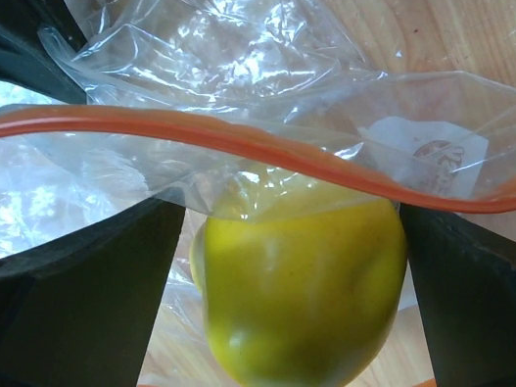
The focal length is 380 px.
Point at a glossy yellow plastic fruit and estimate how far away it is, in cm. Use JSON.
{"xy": [303, 288], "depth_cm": 10.9}
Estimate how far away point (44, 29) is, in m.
0.123
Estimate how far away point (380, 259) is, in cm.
12.1
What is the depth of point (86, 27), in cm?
15.9
